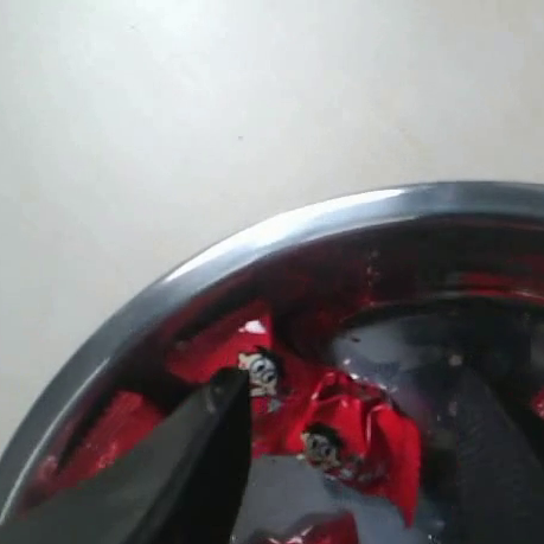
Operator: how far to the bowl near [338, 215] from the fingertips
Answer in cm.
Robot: It measures 4 centimetres.
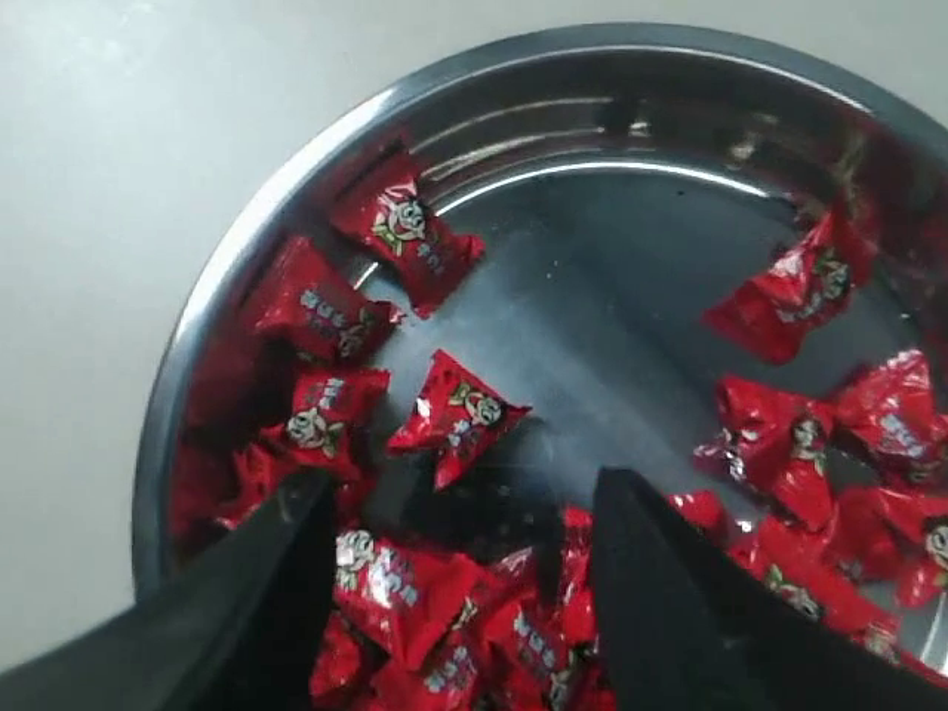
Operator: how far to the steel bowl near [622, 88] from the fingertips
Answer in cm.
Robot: It measures 13 centimetres.
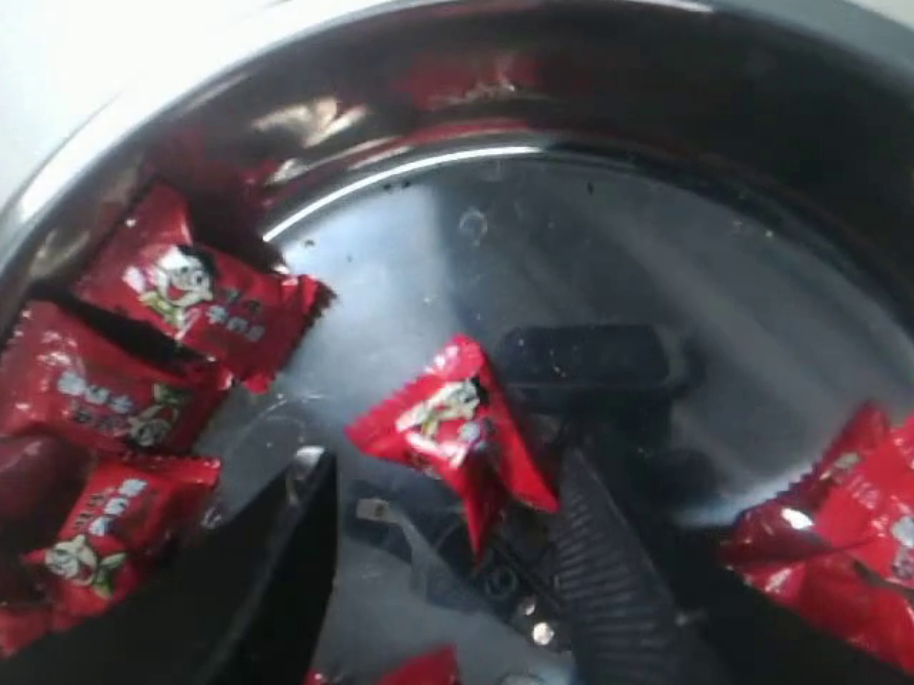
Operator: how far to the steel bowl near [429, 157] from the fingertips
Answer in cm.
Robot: It measures 7 centimetres.
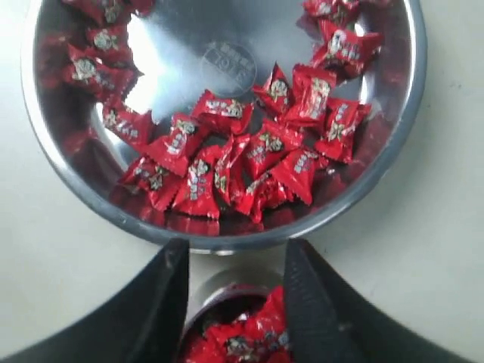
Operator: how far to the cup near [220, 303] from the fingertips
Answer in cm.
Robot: It measures 5 centimetres.
